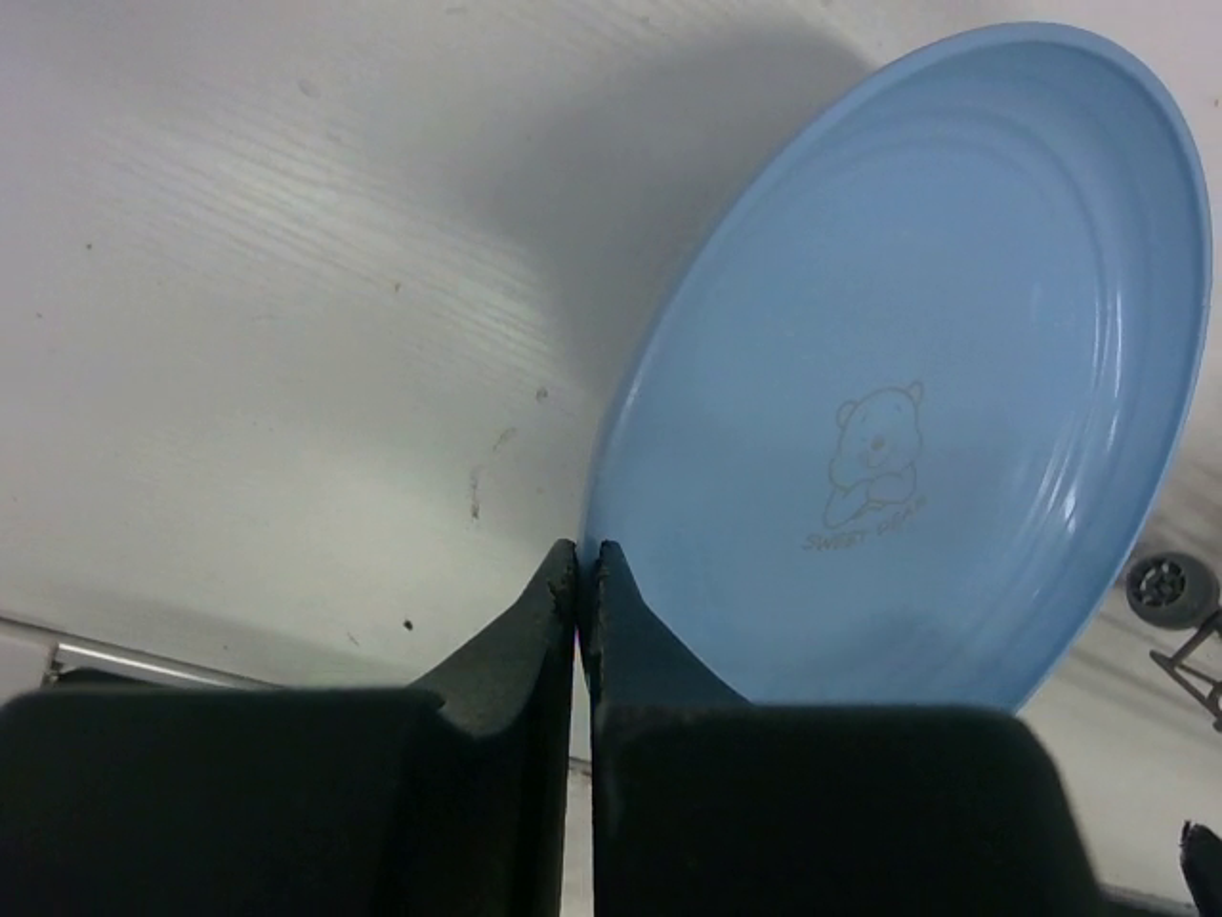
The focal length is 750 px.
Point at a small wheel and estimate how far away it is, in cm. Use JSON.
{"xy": [1169, 587], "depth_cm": 33.0}
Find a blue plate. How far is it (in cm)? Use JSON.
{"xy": [892, 425], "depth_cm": 18.4}
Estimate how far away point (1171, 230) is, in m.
0.180
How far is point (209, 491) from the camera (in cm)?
26.6
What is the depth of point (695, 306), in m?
0.142
